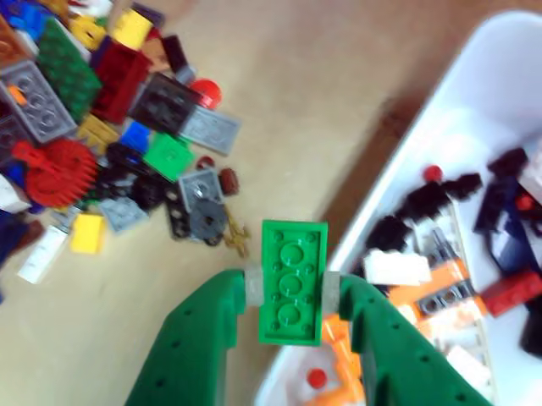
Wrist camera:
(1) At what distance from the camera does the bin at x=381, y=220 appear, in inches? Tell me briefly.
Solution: Estimated at 5.1 inches.
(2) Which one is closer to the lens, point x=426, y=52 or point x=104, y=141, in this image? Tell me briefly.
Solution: Point x=104, y=141 sits closer.
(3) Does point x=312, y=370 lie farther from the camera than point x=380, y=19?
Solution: no
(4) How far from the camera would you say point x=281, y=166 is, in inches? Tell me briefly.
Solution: Estimated at 5.4 inches.
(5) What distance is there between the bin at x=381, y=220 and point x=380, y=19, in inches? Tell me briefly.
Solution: Around 4.2 inches, point to point.
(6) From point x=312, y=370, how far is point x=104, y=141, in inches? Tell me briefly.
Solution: Somewhere around 5.2 inches.
